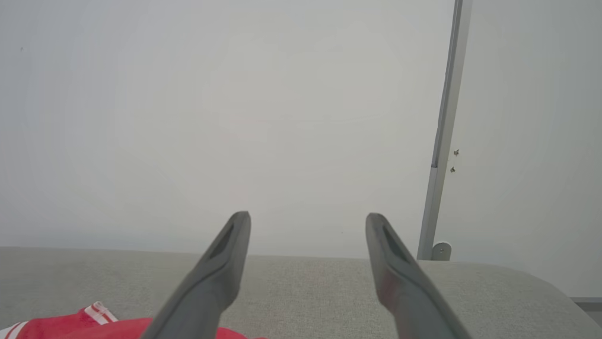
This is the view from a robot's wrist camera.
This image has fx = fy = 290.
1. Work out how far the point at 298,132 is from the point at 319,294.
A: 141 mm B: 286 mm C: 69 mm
B
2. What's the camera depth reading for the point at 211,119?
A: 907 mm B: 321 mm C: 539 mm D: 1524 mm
C
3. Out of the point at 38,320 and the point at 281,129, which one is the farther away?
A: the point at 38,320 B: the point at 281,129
B
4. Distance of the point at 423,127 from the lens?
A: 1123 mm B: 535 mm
B
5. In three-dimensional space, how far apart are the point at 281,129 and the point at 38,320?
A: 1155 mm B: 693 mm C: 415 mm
C
